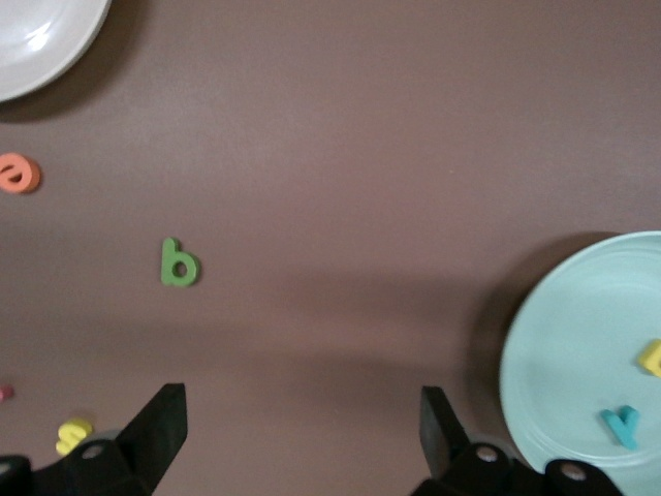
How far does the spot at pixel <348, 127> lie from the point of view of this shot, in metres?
The spot at pixel <348, 127> sits about 0.274 metres away.
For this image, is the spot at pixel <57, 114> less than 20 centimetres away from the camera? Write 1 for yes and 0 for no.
0
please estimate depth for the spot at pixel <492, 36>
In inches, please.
Approximately 10.6 inches.
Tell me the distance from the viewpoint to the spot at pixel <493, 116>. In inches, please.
Around 10.8 inches.
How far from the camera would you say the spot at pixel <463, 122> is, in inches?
Maybe 10.8 inches.
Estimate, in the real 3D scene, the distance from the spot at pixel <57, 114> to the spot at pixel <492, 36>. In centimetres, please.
roughly 30.1 centimetres
